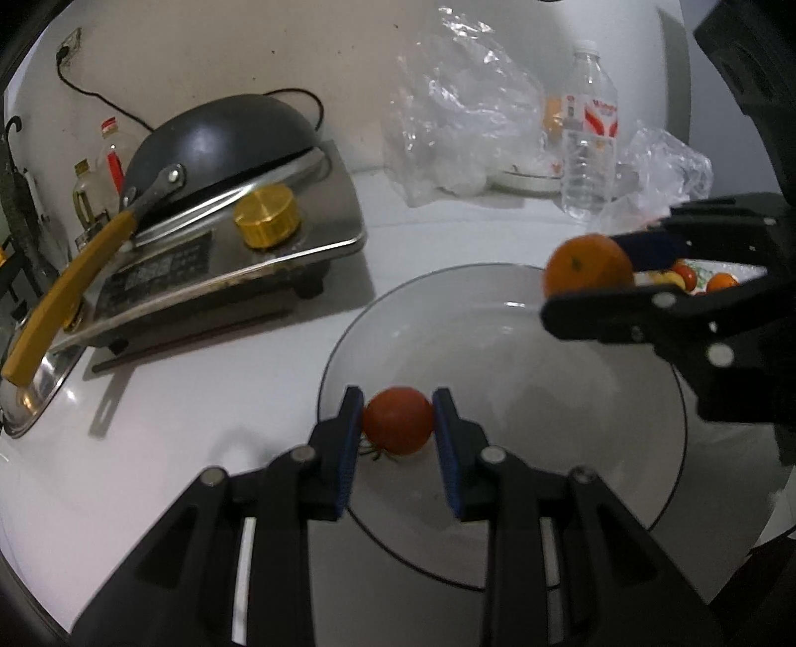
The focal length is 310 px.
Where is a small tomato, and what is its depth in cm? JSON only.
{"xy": [396, 421], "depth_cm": 10.4}
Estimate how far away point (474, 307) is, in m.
0.181
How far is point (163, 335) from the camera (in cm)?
21.5
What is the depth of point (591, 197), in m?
0.279
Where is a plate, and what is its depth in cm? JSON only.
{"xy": [452, 543], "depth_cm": 8.7}
